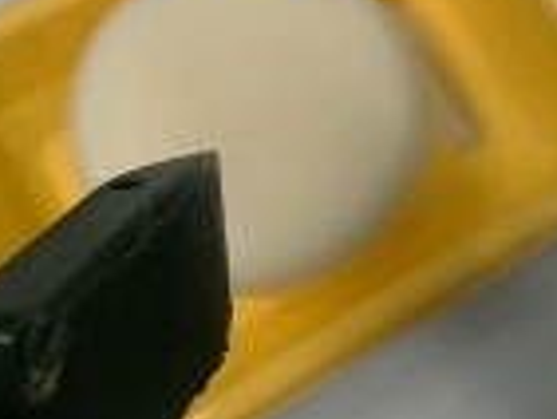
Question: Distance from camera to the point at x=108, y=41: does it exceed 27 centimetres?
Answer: No

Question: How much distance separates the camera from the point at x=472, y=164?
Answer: Estimated at 18.5 centimetres.

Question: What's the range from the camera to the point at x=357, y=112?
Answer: Roughly 15.4 centimetres.

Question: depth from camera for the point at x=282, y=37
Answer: Somewhere near 15.8 centimetres.

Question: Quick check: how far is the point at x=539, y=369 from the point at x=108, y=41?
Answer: Somewhere around 11.2 centimetres.

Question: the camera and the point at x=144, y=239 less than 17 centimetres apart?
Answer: Yes

